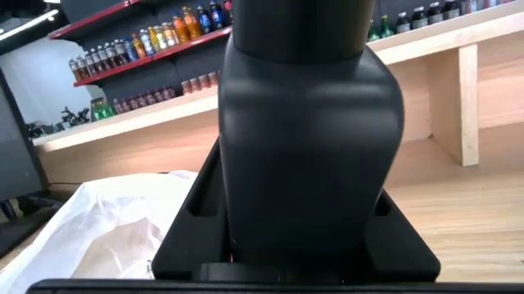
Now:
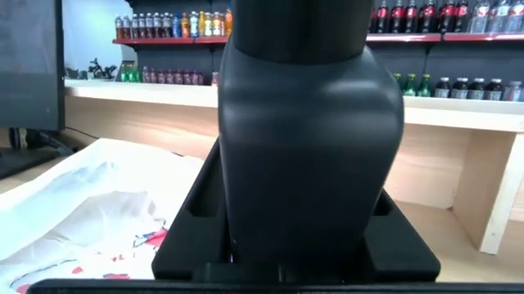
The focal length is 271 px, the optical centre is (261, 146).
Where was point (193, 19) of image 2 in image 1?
[144, 37]
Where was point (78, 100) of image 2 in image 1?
[56, 154]
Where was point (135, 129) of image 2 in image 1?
[118, 163]
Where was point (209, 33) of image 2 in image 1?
[164, 45]
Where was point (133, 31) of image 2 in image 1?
[90, 68]
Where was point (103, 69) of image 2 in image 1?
[76, 114]
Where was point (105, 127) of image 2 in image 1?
[89, 171]
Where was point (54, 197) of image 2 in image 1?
[58, 251]
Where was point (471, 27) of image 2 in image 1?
out of view
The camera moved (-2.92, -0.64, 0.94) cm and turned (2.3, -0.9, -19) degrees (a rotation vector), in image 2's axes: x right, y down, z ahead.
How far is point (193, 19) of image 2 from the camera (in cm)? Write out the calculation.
In image 1: (144, 37)
Lens distortion: small
Without the rotation = (144, 37) rotated by (-2.3, 0.9, 19) degrees = (190, 19)
Parallax in x = 190 - 193 = -3 px, too small to triangulate
Estimated depth ≈ 186.6 cm
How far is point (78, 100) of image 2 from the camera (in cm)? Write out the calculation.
In image 1: (56, 154)
Lens distortion: small
Without the rotation = (56, 154) rotated by (-2.3, 0.9, 19) degrees = (70, 99)
Parallax in x = 70 - 78 = -8 px, too small to triangulate
Estimated depth ≈ 65.4 cm
